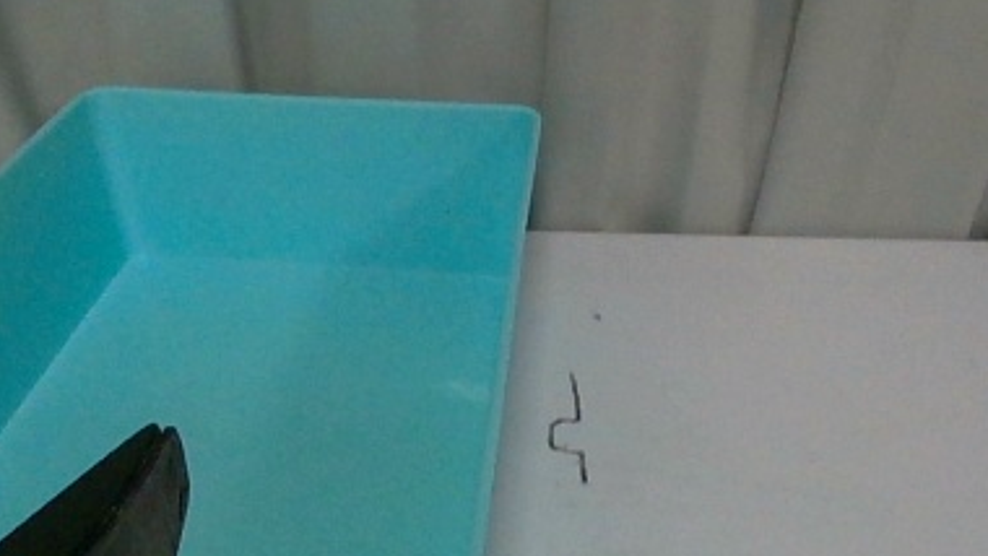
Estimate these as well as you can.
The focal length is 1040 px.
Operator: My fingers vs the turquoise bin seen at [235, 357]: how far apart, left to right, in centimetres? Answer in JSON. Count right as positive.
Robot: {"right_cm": -13.4}
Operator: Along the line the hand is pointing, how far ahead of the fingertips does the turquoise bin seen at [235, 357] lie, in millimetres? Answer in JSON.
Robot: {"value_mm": 326}
